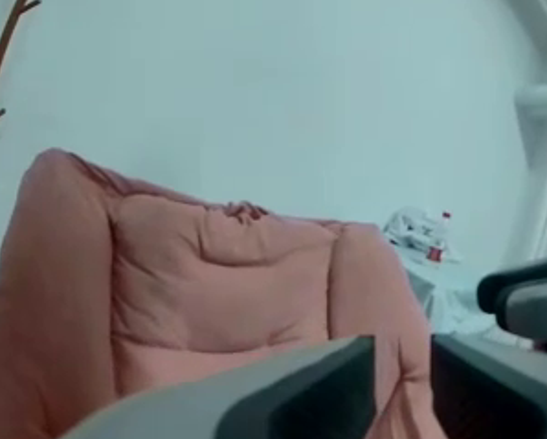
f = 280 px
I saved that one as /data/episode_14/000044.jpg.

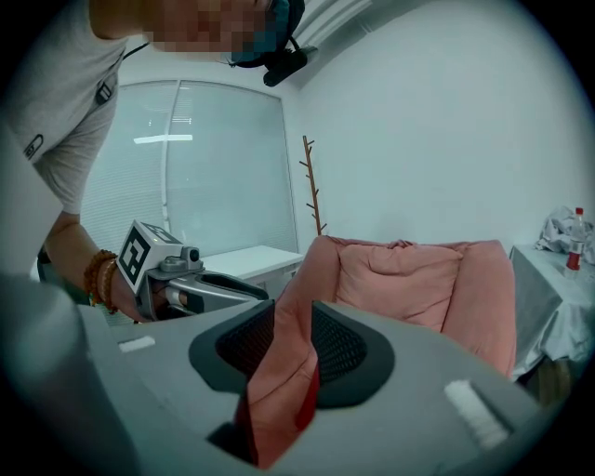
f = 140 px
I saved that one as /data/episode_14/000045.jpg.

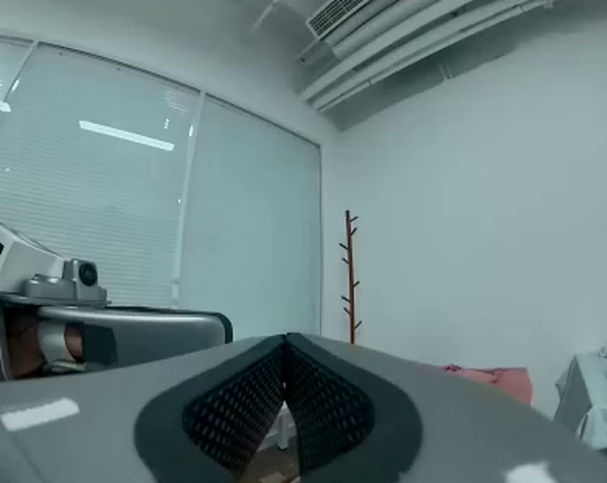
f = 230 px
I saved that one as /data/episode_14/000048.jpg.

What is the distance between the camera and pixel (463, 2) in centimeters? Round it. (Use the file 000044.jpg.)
113 centimeters
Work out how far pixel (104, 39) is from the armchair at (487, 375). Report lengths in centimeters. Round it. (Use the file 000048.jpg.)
262 centimeters
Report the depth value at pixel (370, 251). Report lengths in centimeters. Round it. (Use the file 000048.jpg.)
187 centimeters
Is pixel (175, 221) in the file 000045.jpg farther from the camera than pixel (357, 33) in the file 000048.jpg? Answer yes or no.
No
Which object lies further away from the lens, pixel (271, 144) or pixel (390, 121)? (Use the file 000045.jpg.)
Pixel (271, 144)
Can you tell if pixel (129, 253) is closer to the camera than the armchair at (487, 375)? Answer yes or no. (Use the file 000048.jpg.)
No
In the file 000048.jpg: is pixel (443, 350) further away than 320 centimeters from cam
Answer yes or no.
No
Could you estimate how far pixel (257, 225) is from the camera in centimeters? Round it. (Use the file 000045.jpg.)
125 centimeters
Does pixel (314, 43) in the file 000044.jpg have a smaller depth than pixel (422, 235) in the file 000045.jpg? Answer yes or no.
No
